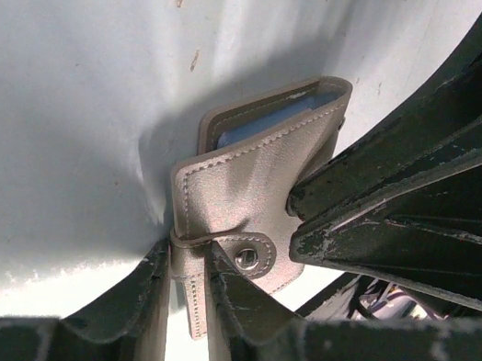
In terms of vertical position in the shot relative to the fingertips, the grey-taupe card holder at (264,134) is further up.
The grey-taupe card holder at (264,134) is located 5.1 centimeters from the end effector's fingertips.
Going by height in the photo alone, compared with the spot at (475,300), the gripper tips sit higher.
